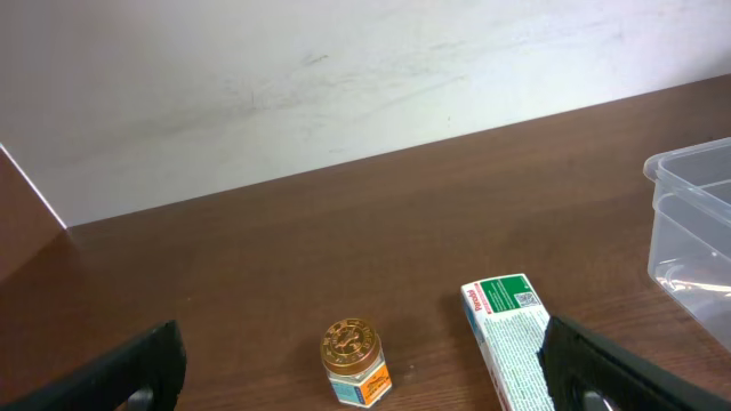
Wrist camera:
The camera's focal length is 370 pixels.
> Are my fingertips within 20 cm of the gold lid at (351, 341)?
Yes
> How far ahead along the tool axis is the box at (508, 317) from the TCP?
12.7 cm or so.
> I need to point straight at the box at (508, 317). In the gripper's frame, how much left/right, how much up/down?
It's 10.0 cm right and 11.1 cm down in the gripper's frame.
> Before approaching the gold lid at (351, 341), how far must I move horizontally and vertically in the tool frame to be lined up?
Go 1.0 cm left and 11.2 cm down.
